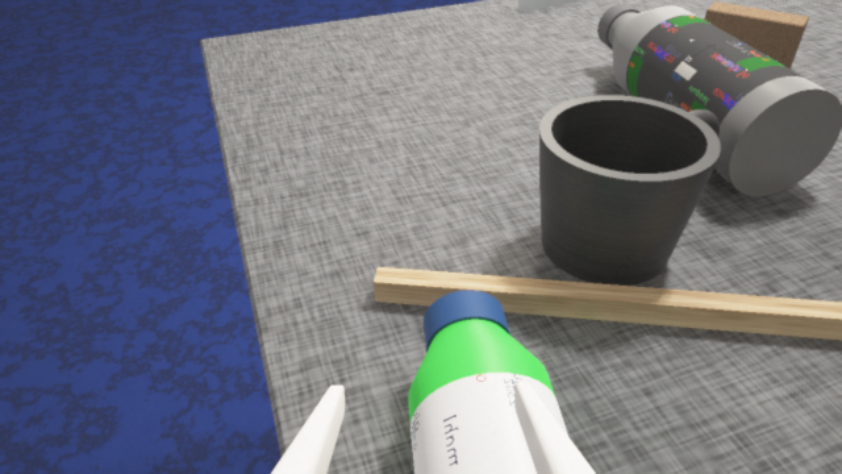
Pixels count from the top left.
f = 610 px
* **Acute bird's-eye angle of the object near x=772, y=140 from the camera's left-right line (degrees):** 77
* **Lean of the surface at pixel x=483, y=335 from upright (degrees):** 64
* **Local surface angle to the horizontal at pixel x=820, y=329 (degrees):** 90
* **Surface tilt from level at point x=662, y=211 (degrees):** 84
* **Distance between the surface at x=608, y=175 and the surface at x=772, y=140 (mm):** 124
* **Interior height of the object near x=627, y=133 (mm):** 52
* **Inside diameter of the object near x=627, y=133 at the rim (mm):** 63
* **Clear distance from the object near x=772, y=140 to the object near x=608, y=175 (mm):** 5
